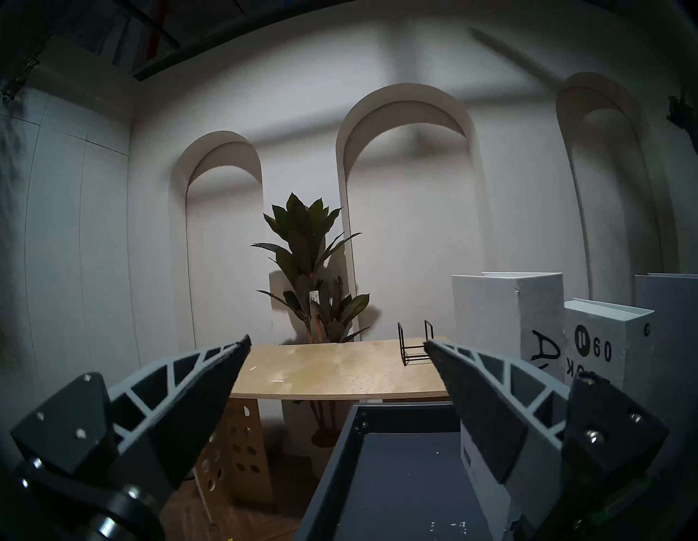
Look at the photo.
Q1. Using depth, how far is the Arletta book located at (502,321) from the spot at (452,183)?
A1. 1.55 meters

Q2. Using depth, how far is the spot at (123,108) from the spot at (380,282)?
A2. 2.45 meters

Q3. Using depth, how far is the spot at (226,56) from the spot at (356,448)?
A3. 2.48 meters

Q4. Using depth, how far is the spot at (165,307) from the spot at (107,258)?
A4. 0.56 meters

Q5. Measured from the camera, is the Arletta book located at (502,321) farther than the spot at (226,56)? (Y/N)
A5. N

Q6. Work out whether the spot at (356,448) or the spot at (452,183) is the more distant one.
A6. The spot at (452,183)

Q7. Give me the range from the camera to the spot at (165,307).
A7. 1.80 meters

